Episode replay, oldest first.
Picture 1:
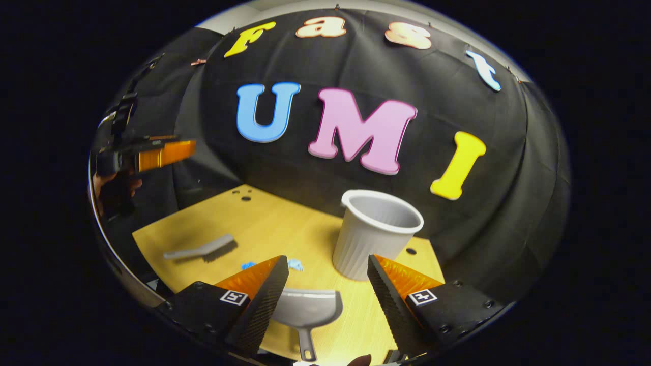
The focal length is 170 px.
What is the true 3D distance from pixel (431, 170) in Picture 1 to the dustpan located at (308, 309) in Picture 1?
62.2 centimetres.

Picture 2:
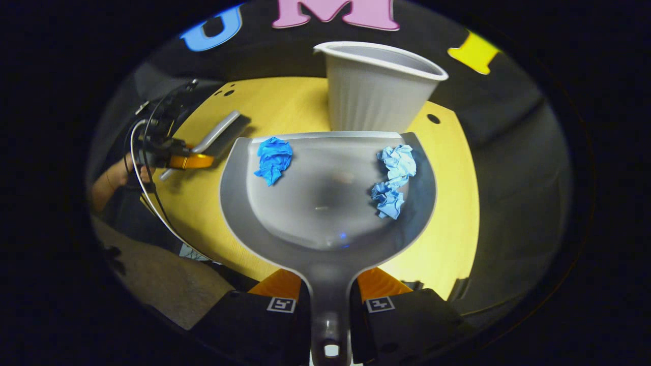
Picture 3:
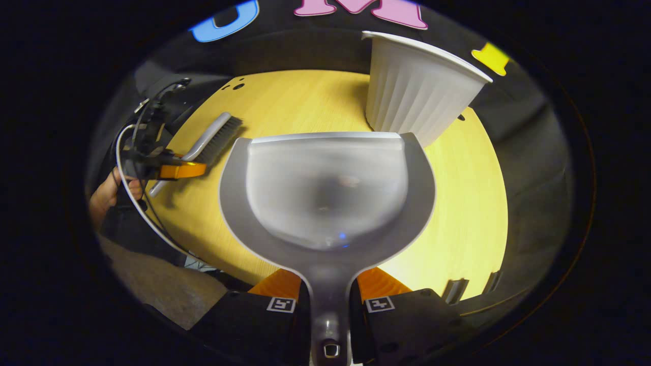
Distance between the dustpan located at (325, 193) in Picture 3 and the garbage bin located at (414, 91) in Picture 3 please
20.7 centimetres.

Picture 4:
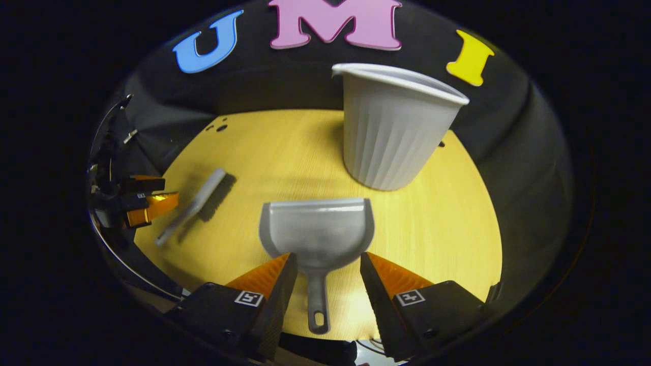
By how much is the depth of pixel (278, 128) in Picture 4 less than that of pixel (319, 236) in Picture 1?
15.9 centimetres.

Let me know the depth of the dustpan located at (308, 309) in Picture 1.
29.0 centimetres.

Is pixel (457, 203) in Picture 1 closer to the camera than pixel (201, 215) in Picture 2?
No.

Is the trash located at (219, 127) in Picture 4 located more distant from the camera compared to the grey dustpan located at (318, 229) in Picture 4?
Yes.

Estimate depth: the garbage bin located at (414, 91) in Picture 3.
16.9 centimetres.

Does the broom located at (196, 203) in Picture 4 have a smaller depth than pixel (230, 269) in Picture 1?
Yes.

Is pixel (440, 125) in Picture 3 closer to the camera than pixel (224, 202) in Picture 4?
Yes.

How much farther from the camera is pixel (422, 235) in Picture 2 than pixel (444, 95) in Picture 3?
7.8 centimetres.

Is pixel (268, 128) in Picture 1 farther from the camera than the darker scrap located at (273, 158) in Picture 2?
Yes.

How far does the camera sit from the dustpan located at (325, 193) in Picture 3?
17.2 centimetres.

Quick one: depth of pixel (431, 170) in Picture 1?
49.4 centimetres.

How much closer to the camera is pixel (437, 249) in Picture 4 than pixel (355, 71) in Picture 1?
19.3 centimetres.

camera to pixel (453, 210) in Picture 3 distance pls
23.9 centimetres.

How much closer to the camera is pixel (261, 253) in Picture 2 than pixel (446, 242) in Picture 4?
11.3 centimetres.

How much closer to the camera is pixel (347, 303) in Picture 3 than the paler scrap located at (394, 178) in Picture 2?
8.3 centimetres.

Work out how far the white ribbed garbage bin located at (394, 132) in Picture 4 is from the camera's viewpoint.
19.0 centimetres.

